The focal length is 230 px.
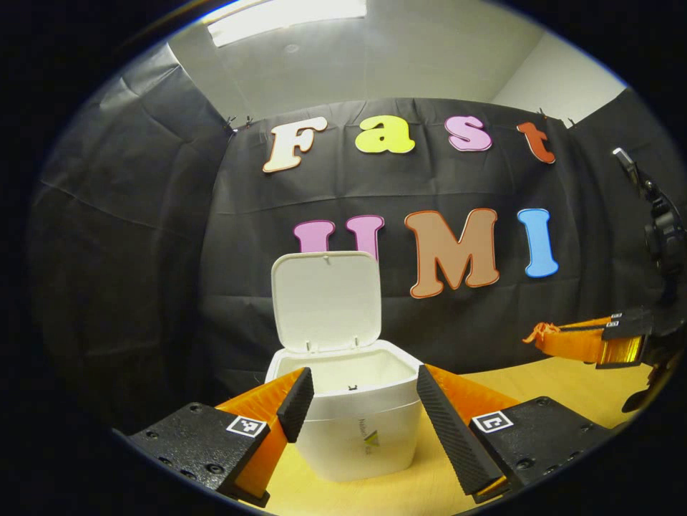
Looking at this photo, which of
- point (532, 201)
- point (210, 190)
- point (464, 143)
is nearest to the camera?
point (532, 201)

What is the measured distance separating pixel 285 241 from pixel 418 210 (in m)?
0.467

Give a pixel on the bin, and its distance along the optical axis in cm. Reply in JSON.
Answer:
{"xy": [361, 423], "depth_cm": 20.0}

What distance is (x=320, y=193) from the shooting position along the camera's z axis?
0.766m

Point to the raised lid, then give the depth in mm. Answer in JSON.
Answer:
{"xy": [326, 301], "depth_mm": 387}

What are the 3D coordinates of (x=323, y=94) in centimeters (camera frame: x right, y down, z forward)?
(-21.6, -162.5, 149.6)

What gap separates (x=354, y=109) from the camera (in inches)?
31.32

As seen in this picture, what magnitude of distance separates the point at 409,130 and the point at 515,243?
619mm

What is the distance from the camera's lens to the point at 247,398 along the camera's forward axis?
0.090 meters

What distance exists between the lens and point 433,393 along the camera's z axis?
0.099 meters

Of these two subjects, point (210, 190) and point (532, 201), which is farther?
point (210, 190)

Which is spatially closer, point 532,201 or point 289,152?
point 532,201

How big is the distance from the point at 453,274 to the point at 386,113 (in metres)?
0.782

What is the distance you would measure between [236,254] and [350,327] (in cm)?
58.7

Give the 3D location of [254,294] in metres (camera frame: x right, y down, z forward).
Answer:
(-0.321, 0.145, 0.757)

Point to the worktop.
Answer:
(549, 380)

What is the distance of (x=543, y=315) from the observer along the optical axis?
0.544 meters

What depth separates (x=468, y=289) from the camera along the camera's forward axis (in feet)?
2.114

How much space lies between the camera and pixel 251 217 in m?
0.798

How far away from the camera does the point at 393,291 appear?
2.261 ft
